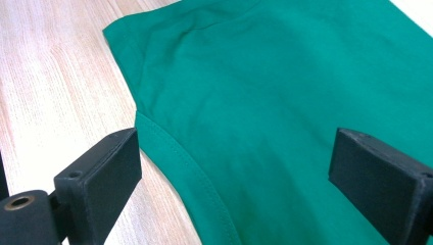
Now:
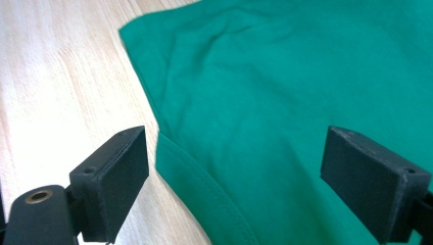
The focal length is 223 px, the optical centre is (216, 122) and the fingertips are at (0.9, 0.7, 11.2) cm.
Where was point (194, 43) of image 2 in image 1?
[166, 38]
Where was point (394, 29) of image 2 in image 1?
[334, 21]
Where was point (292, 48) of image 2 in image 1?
[250, 40]
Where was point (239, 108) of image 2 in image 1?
[204, 90]
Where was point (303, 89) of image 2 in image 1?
[258, 72]
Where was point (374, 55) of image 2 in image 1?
[318, 43]
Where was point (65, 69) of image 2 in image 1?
[57, 65]
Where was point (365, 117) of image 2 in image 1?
[308, 93]
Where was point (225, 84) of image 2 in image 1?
[192, 70]
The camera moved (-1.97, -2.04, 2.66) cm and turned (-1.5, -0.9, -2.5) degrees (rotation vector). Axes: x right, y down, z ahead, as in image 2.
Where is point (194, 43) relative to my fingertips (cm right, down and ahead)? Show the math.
Match in image 1: (166, 38)
Lens distortion: small
Corrected for the turn = (166, 38) rotated by (1.5, 0.9, 2.5) degrees = (173, 30)
Shift in x = 173 − 194 = -21 px
Pixels from centre = 173 − 216 = -43 px
Depth = (focal length × move right − pixels from centre × move ahead) ÷ shift = (223 × (-1.97) − (-43) × 2.66) ÷ (-21) = (-439.31 − (-114.38)) ÷ (-21) = -324.93 ÷ (-21) = 15.5 cm
Right of the camera = (x − centre x) × depth ÷ focal length = (194 − 216) × 15.5 ÷ 223 = -1.5 cm
Down from the camera = (y − centre y) × depth ÷ focal length = (43 − 122) × 15.5 ÷ 223 = -5.5 cm
Offset = (right, down, depth) − fingertips = (-1.5, -5.5, 15.5) − (0.9, 0.7, 11.2) = (-2.4, -6.2, 4.3) cm
Between the fingers? no
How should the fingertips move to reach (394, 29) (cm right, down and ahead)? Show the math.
Match in image 1: (334, 21)
Lens distortion: small
Corrected for the turn = (334, 21) rotated by (1.5, 0.9, 2.5) degrees = (345, 18)
Shift in x = 345 − 394 = -49 px
Pixels from centre = 345 − 216 = 129 px
Depth = (focal length × move right − pixels from centre × move ahead) ÷ shift = (223 × (-1.97) − 129 × 2.66) ÷ (-49) = (-439.31 − 343.14) ÷ (-49) = -782.45 ÷ (-49) = 16.0 cm
Right of the camera ≈ 13.0 cm
Down from the camera ≈ -6.8 cm
Offset = (right, down, depth) − fingertips = (13.0, -6.8, 16.0) − (0.9, 0.7, 11.2) = (12.1, -7.5, 4.8) cm
Between the fingers? no
